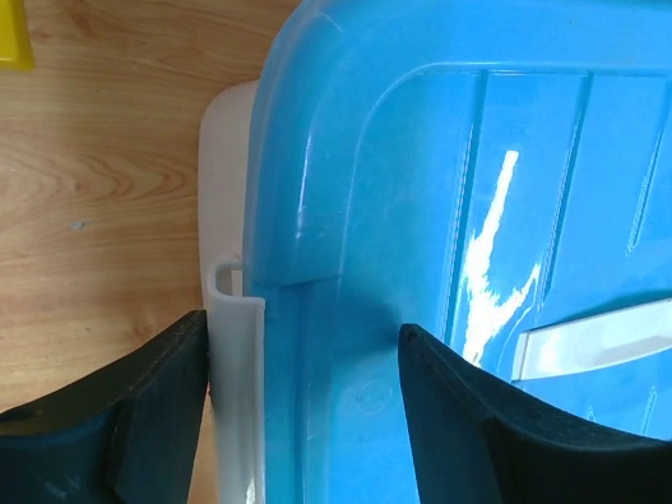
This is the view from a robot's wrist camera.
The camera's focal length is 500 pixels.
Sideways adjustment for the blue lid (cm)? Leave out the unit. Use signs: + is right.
4.8
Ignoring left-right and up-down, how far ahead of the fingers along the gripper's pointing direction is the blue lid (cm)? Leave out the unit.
3.2
